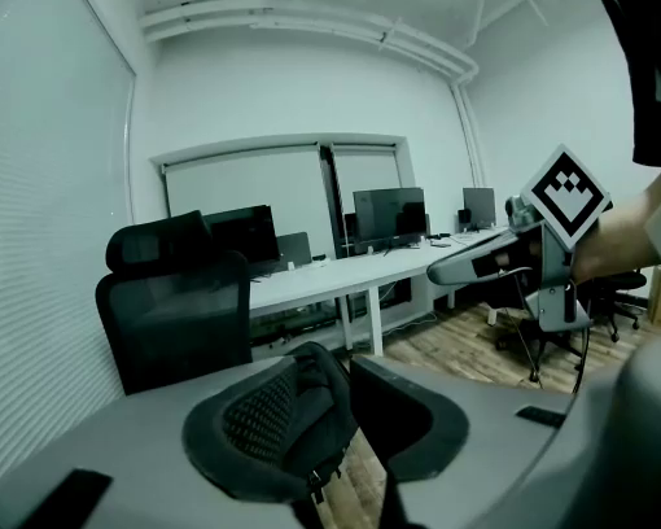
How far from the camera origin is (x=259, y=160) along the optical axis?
4.949 feet

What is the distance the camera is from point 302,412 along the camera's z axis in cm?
28.3

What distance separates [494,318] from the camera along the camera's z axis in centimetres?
153.3

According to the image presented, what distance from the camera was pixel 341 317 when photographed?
1657mm

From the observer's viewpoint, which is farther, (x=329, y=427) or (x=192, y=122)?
(x=192, y=122)

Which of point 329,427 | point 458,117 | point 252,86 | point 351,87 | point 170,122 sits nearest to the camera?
point 329,427

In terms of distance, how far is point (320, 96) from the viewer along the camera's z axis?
145.7 centimetres

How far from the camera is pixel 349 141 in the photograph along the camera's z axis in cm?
175.3

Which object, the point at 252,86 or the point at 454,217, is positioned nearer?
the point at 252,86

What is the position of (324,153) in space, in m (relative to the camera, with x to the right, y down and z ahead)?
(-0.050, -1.085, 1.757)

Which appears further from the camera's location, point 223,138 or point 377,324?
point 223,138

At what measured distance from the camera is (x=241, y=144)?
137.4 cm

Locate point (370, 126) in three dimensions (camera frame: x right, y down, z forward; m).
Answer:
(0.394, -1.334, 1.646)

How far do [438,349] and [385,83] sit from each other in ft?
8.901

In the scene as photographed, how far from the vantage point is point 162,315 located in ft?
1.587

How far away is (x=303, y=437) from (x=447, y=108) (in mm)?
3353

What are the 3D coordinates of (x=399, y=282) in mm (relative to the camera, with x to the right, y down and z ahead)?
(882, 224, 2423)

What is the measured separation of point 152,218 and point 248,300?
1248 millimetres

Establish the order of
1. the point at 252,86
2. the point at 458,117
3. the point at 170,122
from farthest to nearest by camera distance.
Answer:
the point at 458,117
the point at 252,86
the point at 170,122

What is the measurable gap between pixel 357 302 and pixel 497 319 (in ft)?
4.873

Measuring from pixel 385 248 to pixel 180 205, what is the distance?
1.773m

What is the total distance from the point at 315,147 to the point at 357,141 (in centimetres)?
44.4

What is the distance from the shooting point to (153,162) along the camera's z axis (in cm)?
111.2
